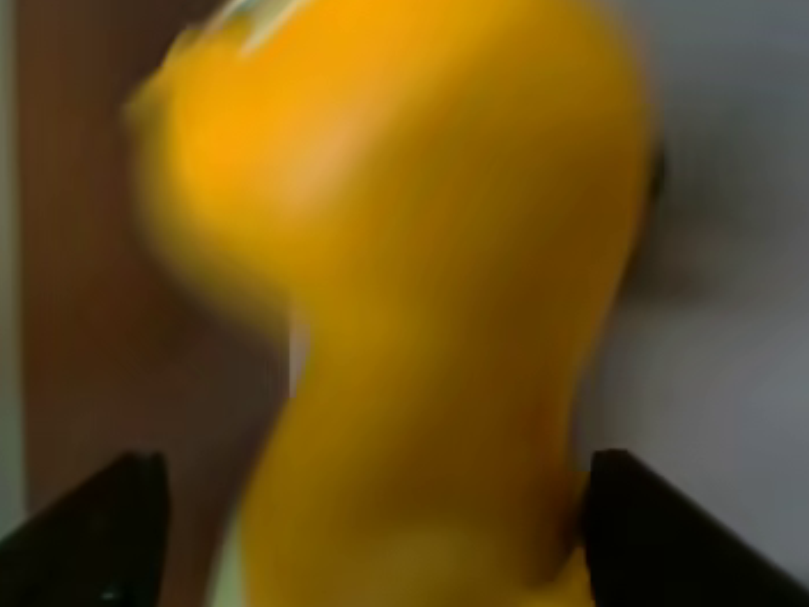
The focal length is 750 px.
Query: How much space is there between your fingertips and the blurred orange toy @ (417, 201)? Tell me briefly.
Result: Measured at the fingertips, my distance to the blurred orange toy @ (417, 201) is 3.9 cm.
